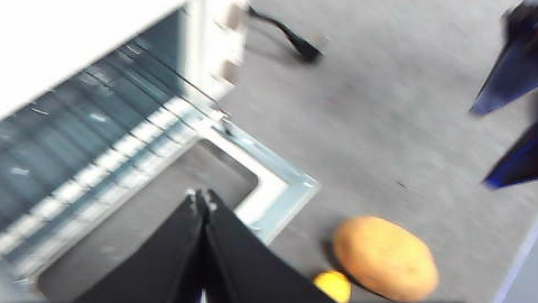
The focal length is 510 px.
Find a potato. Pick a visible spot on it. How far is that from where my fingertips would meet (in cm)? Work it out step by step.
Where the fingertips would meet: pixel (206, 226), depth ≈ 12.3 cm
Potato: pixel (385, 256), depth ≈ 45.3 cm
Forward = object depth - fingertip depth = 45.3 - 12.3 = 33.0 cm
Right of the fingertips ≈ 16.1 cm
Down from the fingertips ≈ 10.5 cm
Straight-line distance = √(forward² + right² + down²) = √(33.0² + 16.1² + 10.5²) = 38.2 cm
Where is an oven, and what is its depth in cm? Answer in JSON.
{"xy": [59, 1], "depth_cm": 43.0}
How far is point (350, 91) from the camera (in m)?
0.664
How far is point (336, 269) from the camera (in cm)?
50.4
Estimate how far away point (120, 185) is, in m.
0.512
